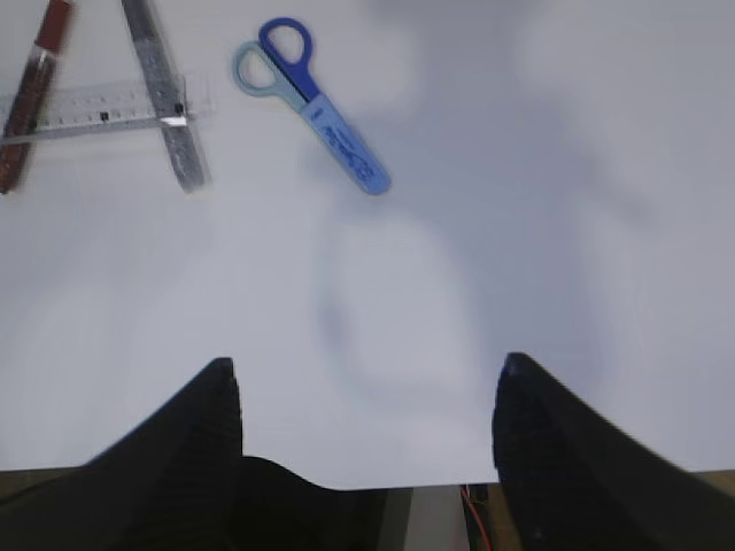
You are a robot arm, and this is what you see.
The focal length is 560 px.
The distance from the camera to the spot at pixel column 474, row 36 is 32.9 centimetres.
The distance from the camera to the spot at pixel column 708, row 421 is 31.5 centimetres.
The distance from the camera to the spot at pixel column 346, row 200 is 34.5 centimetres.
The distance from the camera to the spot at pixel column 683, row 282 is 31.5 centimetres.
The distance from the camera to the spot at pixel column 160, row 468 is 7.8 centimetres.
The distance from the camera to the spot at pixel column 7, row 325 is 38.5 centimetres.
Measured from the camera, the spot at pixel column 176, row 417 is 9.2 centimetres away.
